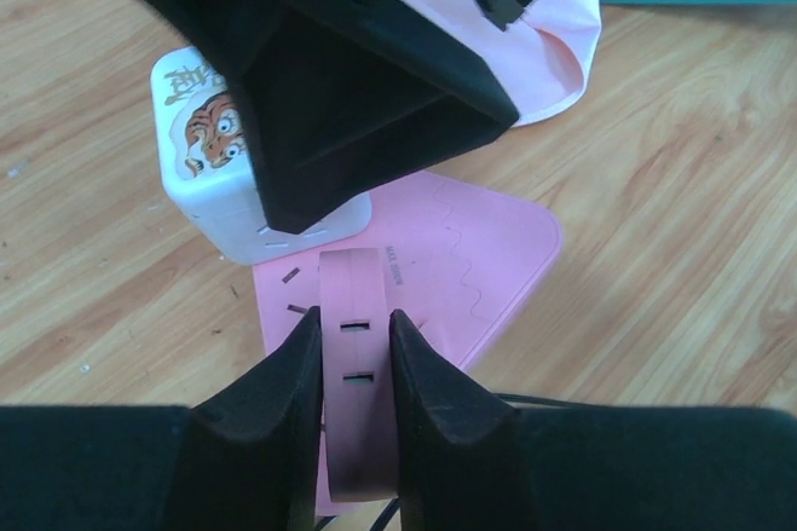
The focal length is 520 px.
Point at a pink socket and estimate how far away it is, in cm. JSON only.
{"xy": [361, 436], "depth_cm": 11.7}
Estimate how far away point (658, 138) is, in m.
0.28
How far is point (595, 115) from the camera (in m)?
0.28
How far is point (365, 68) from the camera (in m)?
0.11
